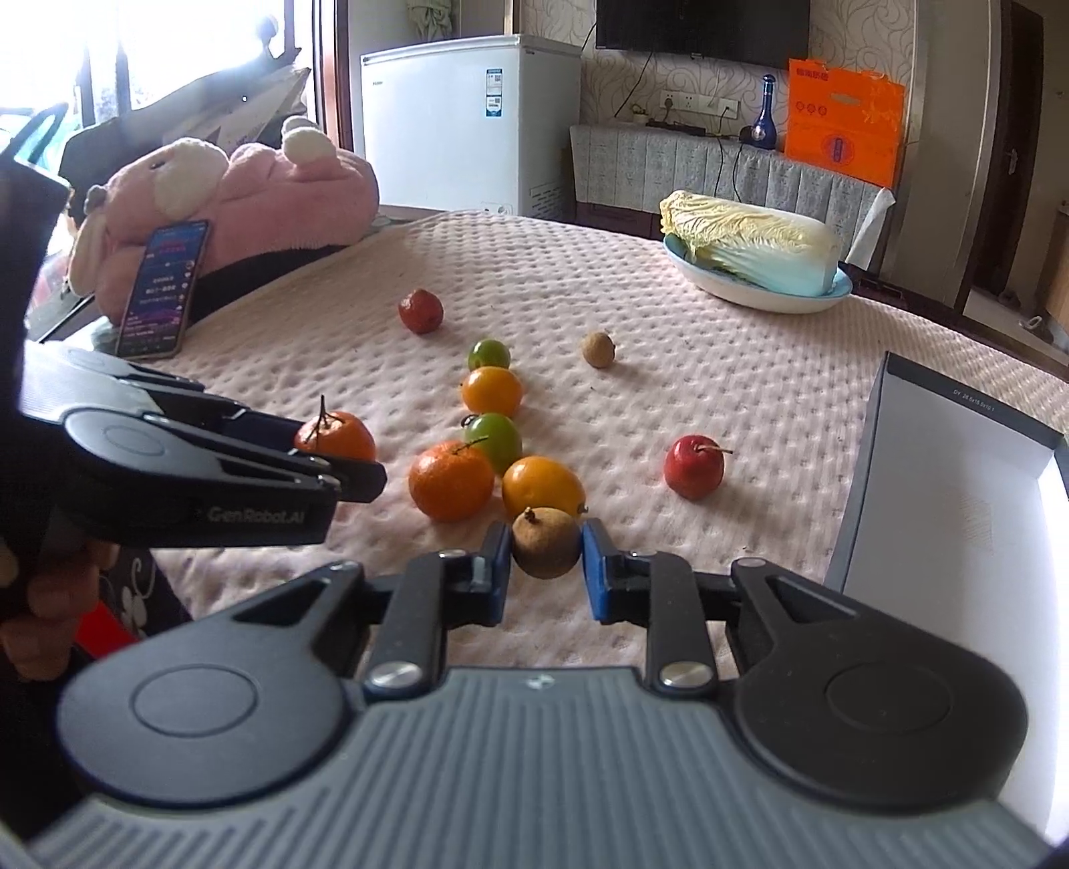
As the camera sees it, getting the brown kiwi-like fruit near (547,538) to the phone near (158,309) takes a move of 36 cm left, 13 cm up and 22 cm forward.
To reach the horizontal middle of the picture, the pink plush near (306,194) must slide right.
the smooth orange near (451,478) is the destination; in depth from the camera, the pink plush near (306,194) goes closer
Toward the smooth orange near (451,478), the pink plush near (306,194) must move in the image in this vertical direction: down.
the depth move for the box near (844,115) to reach the phone near (158,309), relative to the camera, is closer
